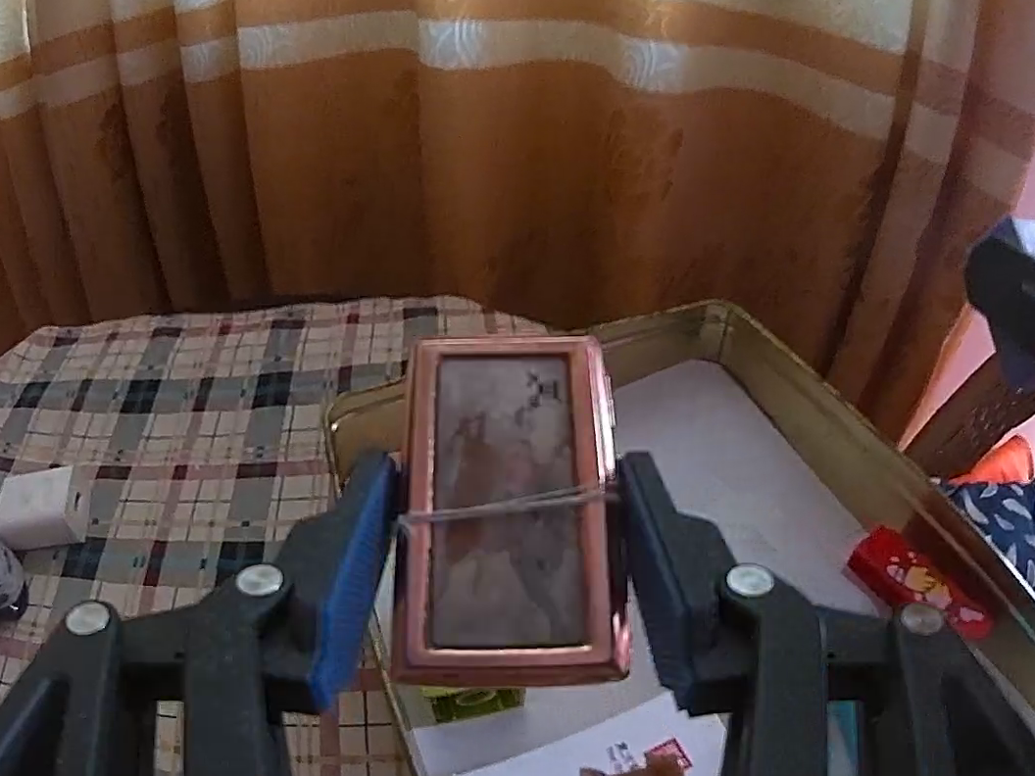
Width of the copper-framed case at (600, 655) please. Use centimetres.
3.8 cm.

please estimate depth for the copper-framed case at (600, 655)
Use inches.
3.6 in.

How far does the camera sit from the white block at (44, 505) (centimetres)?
20.8 cm.

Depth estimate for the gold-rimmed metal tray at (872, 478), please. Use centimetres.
20.8 cm.

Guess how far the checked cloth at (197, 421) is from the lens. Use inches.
11.3 in.

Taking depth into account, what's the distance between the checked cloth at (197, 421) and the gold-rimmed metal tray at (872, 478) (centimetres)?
32.7 cm.

